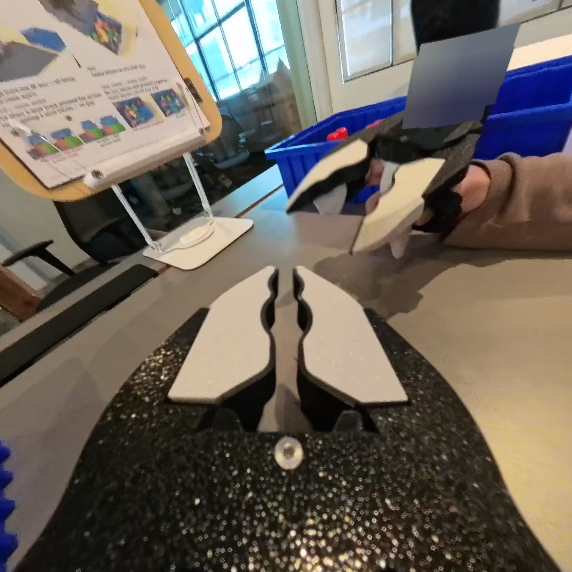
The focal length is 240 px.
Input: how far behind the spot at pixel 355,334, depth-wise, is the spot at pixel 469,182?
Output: Depth difference is 0.114 m.
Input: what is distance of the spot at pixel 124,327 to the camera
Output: 0.330 m from the camera.
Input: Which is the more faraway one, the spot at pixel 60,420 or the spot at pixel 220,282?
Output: The spot at pixel 220,282, by depth.
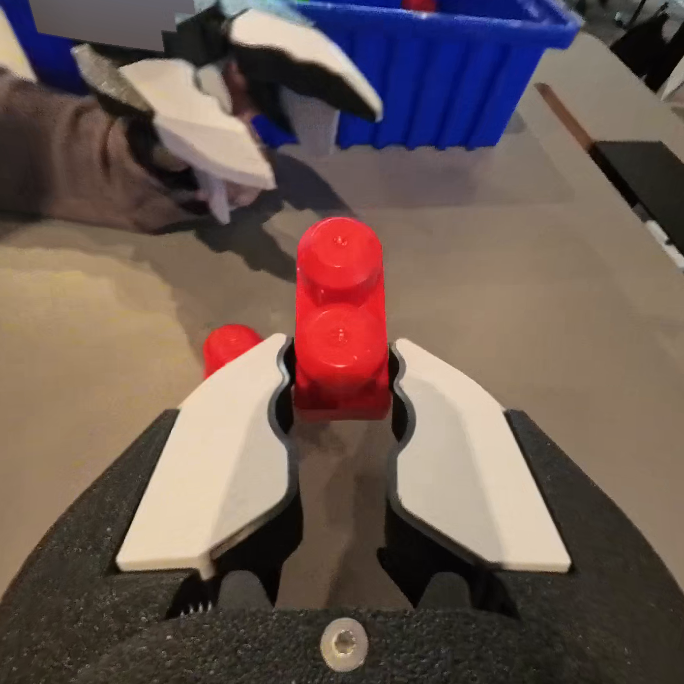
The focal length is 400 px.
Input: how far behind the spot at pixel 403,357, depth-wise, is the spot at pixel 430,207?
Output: Depth difference is 0.232 m.
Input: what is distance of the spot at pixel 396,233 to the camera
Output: 0.321 m from the camera.
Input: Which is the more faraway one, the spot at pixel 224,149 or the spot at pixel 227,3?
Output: The spot at pixel 227,3, by depth.
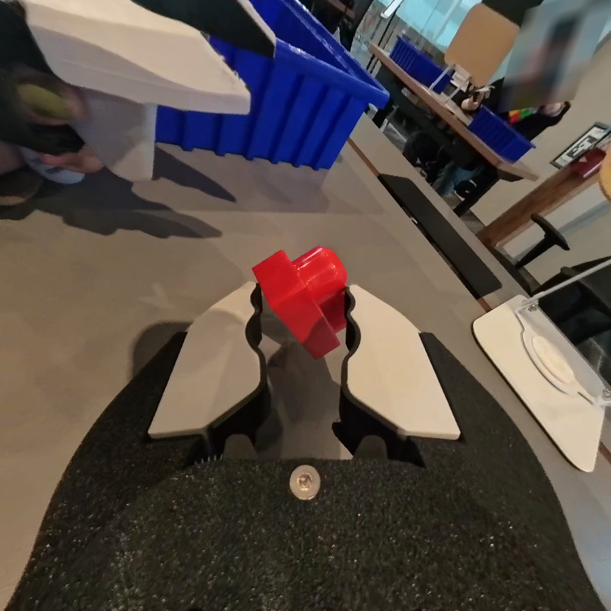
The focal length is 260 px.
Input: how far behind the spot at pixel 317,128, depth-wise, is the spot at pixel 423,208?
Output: Depth difference is 0.148 m.
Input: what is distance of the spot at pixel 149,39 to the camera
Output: 0.073 m from the camera.
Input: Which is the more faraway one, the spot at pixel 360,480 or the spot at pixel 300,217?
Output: The spot at pixel 300,217, by depth.
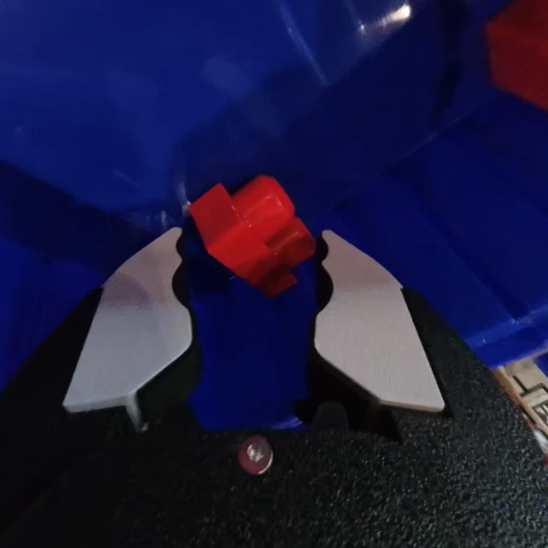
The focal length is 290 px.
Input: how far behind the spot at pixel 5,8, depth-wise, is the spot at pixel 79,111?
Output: Depth difference is 0.024 m.
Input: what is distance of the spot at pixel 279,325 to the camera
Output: 0.166 m from the camera.
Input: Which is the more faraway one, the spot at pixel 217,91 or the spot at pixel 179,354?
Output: The spot at pixel 217,91, by depth.
